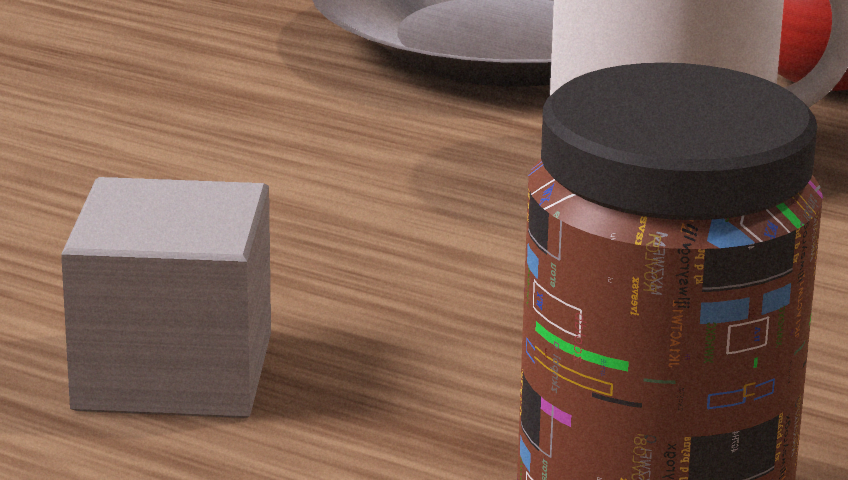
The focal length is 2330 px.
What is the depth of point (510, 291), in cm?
72.5
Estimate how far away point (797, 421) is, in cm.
57.1
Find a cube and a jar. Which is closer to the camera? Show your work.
Cube: at (168, 297), depth ≈ 63.4 cm
Jar: at (668, 277), depth ≈ 53.0 cm
Compare the depths: 53.0 < 63.4
Closer to the camera: jar
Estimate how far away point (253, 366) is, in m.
0.652
